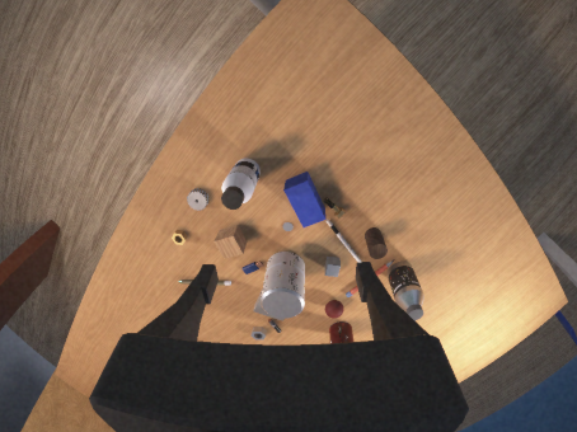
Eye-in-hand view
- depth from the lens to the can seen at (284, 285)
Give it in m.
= 0.490
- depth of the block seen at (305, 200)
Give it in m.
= 0.476
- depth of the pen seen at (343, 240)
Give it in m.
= 0.550
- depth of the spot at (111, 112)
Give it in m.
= 1.391
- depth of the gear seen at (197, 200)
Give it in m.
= 0.532
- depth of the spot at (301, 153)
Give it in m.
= 0.482
